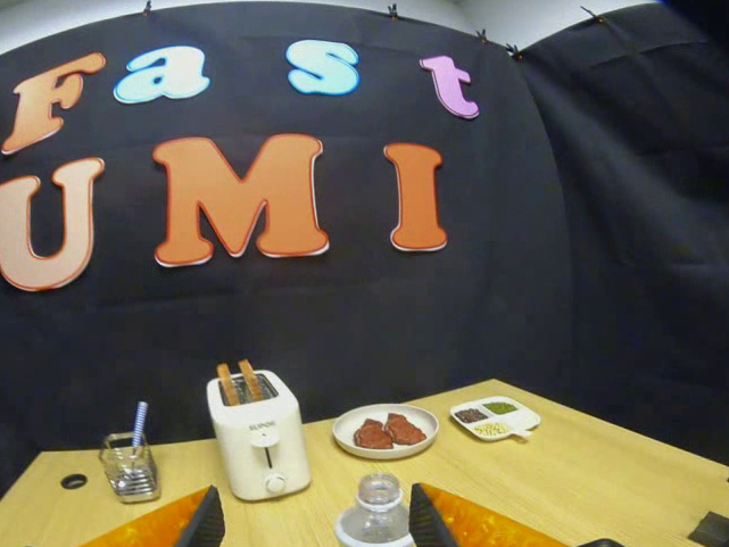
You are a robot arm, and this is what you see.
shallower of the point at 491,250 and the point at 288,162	point at 288,162
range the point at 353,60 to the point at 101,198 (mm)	754
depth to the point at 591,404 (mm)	1102
